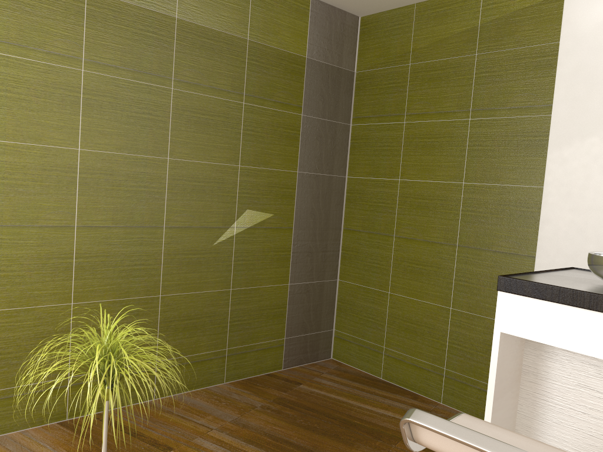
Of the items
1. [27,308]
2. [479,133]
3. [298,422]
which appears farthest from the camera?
[479,133]

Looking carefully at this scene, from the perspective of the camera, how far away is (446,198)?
3.52 metres

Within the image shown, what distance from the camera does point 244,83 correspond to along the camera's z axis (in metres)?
3.44

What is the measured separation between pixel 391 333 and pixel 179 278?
1607 mm

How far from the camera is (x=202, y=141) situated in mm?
3280

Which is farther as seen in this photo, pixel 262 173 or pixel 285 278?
pixel 285 278

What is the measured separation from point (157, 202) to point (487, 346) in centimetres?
223

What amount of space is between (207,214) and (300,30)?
1486 millimetres

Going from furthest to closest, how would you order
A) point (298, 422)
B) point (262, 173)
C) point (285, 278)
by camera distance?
point (285, 278) → point (262, 173) → point (298, 422)

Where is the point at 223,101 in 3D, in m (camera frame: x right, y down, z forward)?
(-0.50, -0.80, 3.35)

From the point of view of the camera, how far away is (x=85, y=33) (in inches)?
108

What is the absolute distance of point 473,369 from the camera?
3.37 meters

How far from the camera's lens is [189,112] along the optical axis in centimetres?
320

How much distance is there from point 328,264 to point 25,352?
7.30ft

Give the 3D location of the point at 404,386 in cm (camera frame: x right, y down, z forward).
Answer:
(74, 116, 377)

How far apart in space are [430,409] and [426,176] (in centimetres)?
157

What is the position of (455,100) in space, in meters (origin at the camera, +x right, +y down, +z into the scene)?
(1.02, -0.83, 3.47)

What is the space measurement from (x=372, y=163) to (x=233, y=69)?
4.20 feet

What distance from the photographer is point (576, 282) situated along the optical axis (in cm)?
184

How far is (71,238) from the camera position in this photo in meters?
2.81

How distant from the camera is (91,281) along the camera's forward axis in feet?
9.54

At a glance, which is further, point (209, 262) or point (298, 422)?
point (209, 262)
